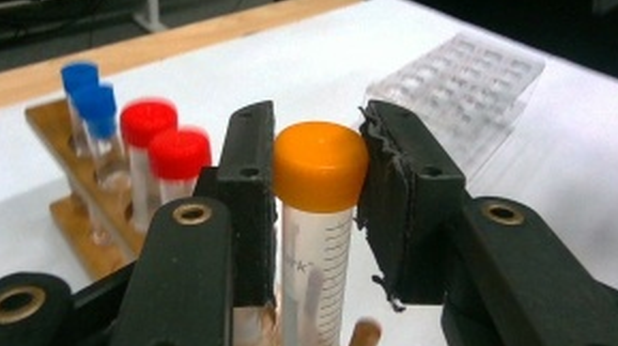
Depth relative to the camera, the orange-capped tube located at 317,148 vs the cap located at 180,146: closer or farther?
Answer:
closer
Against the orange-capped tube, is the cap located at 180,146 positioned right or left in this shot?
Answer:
left
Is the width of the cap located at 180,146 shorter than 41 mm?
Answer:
yes
